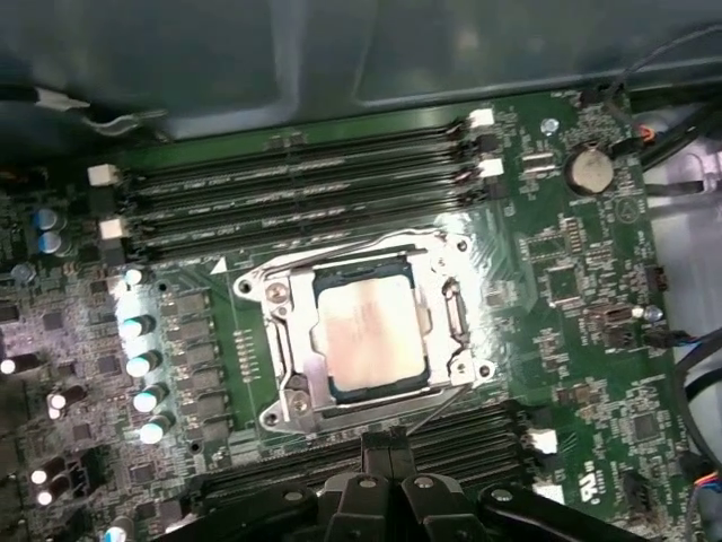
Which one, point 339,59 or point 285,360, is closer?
point 339,59

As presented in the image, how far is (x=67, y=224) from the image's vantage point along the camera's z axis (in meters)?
0.17

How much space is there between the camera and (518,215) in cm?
20.1

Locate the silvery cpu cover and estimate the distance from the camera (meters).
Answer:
(296, 352), 0.182 meters

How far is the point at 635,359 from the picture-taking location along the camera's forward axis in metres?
0.21

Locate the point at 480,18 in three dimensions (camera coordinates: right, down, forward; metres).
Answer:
(0.036, -0.077, 0.133)

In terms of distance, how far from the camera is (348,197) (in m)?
0.19

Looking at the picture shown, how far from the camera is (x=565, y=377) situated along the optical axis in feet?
0.67

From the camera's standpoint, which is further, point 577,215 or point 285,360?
point 577,215

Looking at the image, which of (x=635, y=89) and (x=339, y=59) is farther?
(x=635, y=89)

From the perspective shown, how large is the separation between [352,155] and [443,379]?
4.03 inches

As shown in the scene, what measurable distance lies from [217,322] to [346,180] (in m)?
0.08

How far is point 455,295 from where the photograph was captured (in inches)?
7.53

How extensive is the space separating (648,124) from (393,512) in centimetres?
23.0

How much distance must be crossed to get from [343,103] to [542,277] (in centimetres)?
11.6

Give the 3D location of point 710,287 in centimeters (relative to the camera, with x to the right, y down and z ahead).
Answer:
(18.4, 0.6, 23.1)

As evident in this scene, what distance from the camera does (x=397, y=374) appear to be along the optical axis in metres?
0.18

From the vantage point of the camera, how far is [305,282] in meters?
0.18
